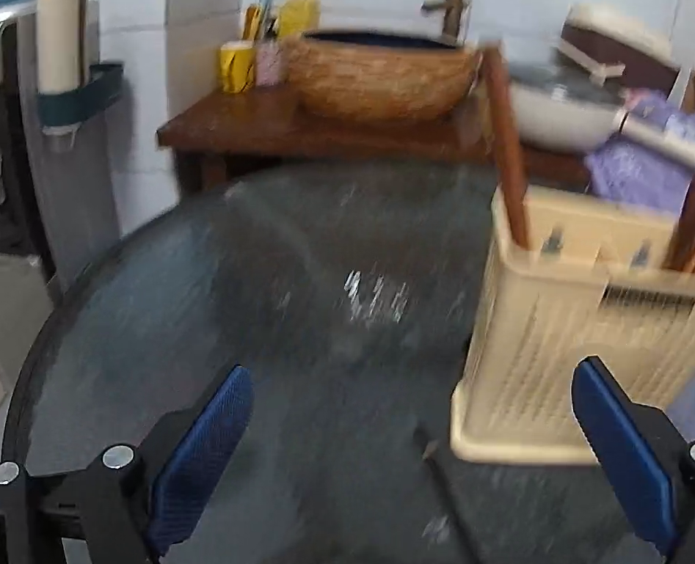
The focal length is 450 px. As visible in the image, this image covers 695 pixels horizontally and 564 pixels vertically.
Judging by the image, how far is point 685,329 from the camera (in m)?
0.178

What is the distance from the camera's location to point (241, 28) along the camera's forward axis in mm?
1021

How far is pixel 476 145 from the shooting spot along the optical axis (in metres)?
0.724

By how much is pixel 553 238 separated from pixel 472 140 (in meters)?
0.559

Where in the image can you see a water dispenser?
[12,99]

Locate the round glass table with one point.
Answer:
(268, 297)

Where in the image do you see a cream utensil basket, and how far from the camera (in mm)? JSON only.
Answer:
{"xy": [599, 334], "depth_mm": 190}

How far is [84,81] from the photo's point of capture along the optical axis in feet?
1.899

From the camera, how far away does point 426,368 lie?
1.094 ft

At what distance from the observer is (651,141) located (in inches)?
24.83

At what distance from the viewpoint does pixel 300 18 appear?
937 mm

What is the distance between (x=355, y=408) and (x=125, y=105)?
787 mm

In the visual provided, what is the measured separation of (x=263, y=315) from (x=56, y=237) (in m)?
0.590

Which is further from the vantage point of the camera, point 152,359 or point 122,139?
point 122,139

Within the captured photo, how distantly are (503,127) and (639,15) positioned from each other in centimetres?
113.7

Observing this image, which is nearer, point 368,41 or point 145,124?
point 145,124

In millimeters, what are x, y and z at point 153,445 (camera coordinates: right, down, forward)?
(-40, 33, 82)

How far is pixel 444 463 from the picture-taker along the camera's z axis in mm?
268

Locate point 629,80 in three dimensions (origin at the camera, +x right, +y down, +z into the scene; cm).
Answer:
(60.0, -43.2, 76.0)

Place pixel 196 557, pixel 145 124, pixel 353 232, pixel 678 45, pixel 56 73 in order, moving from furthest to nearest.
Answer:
pixel 678 45 → pixel 145 124 → pixel 56 73 → pixel 353 232 → pixel 196 557
